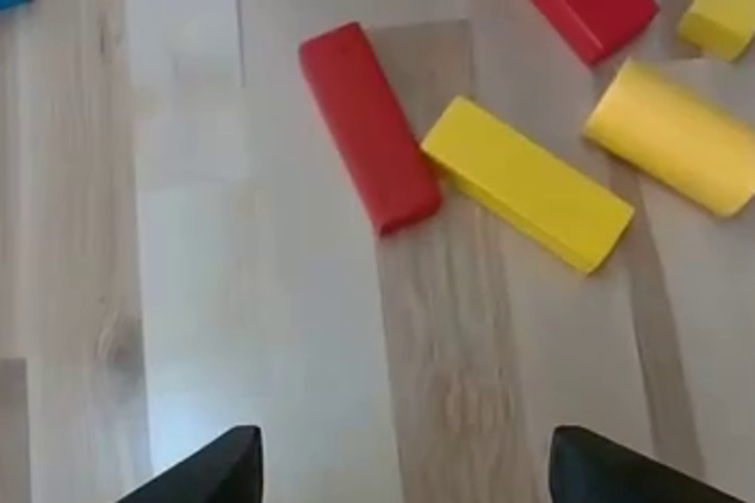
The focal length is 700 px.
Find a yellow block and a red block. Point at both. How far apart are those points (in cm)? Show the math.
Yellow block: pixel (514, 178), depth ~ 24.4 cm
Red block: pixel (389, 169), depth ~ 24.6 cm
Difference across the image ~ 4.4 cm
Depth difference = 24.6 - 24.4 = 0.2 cm
Distance = sqrt(difference across the image**2 + depth difference**2) = sqrt(4.4**2 + 0.2**2) = 4.4 cm
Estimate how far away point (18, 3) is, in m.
0.272
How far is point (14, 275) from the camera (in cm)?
25.7
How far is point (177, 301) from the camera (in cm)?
25.4
